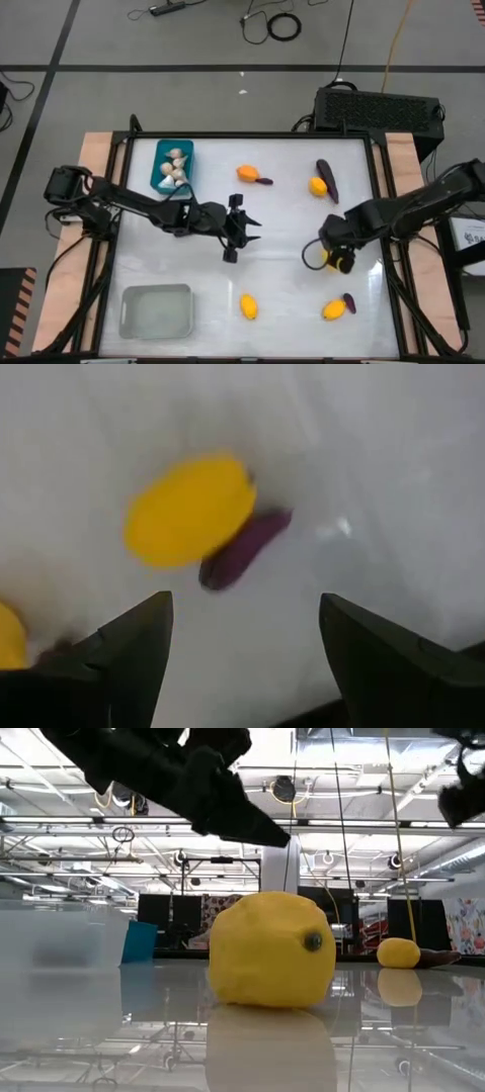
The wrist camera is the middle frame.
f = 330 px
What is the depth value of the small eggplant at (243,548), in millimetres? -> Approx. 165 mm.
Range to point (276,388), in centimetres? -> Approx. 16.3 cm.
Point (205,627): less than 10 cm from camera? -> Nope.
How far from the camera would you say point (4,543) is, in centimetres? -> Approx. 18.5 cm.
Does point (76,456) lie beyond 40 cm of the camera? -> Nope.
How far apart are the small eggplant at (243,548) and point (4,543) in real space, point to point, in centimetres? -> Approx. 14.5 cm.
